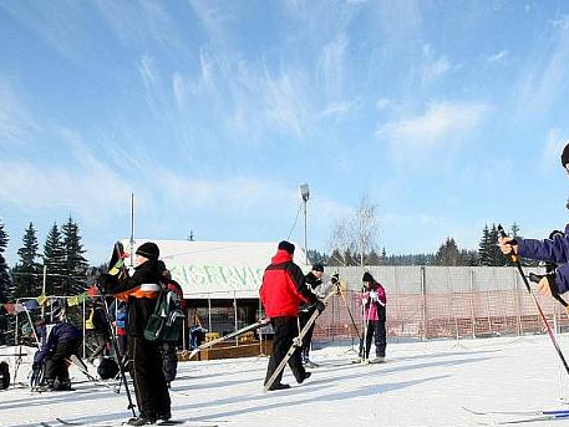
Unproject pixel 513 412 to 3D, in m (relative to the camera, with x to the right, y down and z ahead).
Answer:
(2.14, 1.87, 6.09)

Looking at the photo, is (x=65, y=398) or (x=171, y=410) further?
(x=65, y=398)

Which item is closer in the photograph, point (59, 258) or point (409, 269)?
point (409, 269)

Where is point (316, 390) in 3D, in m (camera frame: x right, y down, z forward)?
(0.44, 2.36, 8.97)

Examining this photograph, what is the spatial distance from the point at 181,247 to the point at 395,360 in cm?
1420

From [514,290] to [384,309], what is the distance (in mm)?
15136

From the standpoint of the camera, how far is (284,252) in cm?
956

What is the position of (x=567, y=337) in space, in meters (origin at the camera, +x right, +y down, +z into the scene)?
(8.94, 3.96, 20.44)

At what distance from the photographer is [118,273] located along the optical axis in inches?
325

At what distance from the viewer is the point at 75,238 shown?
69518mm

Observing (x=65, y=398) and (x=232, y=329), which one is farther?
(x=232, y=329)

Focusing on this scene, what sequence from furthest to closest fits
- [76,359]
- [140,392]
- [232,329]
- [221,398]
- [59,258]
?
1. [59,258]
2. [232,329]
3. [76,359]
4. [221,398]
5. [140,392]

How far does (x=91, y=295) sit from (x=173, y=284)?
172 cm

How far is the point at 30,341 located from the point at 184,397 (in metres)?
14.2

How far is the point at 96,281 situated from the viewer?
7277 millimetres

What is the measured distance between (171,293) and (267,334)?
1407 cm

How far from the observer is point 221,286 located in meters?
24.7

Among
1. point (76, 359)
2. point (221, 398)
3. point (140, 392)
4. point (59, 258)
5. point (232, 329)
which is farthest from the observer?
point (59, 258)

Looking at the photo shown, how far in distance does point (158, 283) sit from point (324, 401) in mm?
2370

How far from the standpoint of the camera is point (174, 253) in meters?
26.0

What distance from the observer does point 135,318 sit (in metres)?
6.85

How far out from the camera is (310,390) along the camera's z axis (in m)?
9.01

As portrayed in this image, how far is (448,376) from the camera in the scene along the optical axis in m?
9.68
